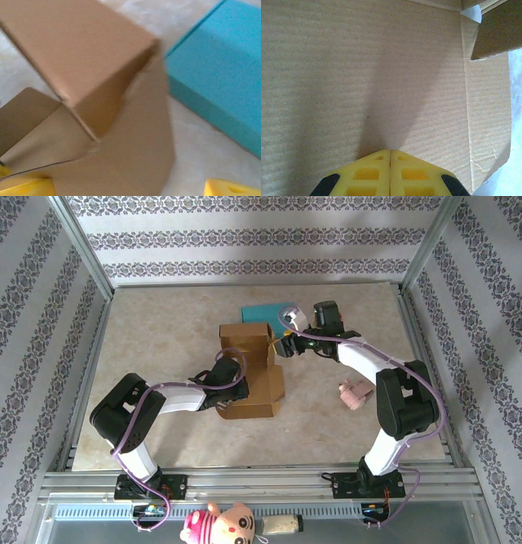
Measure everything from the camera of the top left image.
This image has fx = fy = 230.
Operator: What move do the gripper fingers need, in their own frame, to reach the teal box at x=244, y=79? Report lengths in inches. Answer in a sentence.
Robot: The hand-frame displacement from the fingertips to the teal box at x=244, y=79 is 4.3 inches right, 0.0 inches up and 5.2 inches forward.
